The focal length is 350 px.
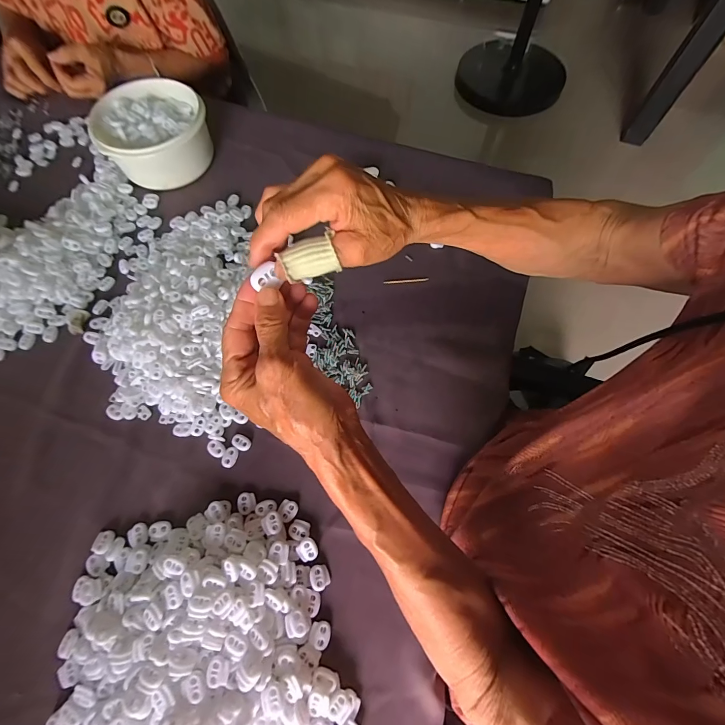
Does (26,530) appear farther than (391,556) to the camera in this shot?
Yes

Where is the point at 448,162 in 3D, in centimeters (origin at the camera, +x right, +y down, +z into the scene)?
(13.8, -32.2, 56.9)

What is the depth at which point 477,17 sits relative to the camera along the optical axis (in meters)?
1.546

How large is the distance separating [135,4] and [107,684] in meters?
0.950

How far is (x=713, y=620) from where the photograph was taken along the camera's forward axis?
5.59 inches

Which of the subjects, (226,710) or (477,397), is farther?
(477,397)

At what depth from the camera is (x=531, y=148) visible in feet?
4.985

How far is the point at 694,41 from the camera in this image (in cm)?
102.3

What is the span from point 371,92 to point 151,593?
2.389 metres

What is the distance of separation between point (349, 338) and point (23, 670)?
450 millimetres

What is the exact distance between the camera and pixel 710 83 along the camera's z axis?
1379 mm

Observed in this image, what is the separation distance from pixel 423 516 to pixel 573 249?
0.868 feet

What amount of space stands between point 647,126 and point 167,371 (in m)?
1.644

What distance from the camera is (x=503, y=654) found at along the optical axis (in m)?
0.228

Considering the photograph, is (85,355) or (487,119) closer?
(85,355)

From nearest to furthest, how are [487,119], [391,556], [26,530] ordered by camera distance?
[391,556] → [26,530] → [487,119]

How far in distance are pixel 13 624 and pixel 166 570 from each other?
0.160m

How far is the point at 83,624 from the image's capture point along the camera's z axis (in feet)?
1.074

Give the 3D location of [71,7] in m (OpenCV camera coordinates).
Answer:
(-0.493, -0.602, 0.600)

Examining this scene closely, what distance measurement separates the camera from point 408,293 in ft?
1.590

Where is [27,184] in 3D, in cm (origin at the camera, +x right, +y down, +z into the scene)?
(-52.5, -27.9, 55.6)

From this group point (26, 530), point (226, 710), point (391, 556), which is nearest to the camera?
point (391, 556)

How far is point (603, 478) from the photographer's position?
0.252 metres
